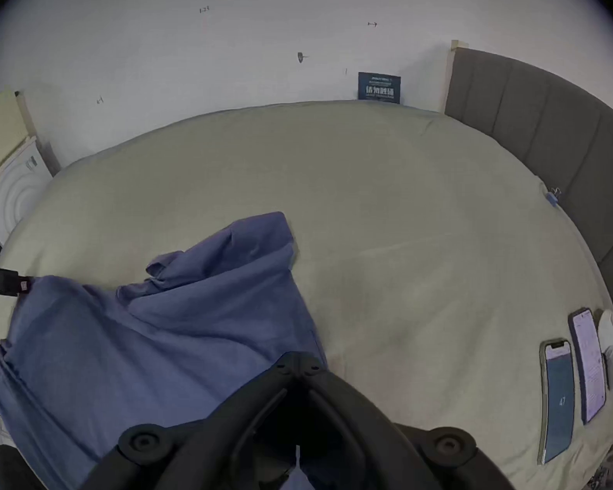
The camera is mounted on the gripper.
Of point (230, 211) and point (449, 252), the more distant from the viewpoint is point (230, 211).
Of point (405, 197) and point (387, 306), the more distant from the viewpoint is point (405, 197).
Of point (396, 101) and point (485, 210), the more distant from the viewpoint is point (396, 101).
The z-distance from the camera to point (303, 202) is 11.2 in.
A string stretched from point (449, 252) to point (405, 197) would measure 4.0 in.
